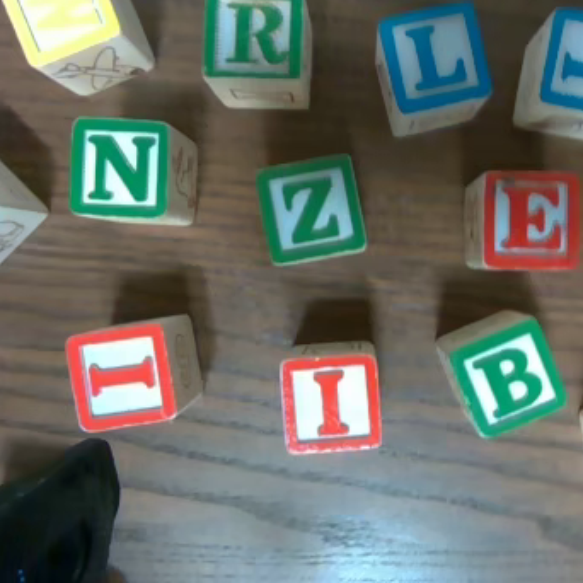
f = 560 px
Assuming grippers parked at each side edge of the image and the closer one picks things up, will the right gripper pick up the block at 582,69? yes
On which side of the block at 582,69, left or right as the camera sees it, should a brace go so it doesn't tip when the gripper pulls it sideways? left
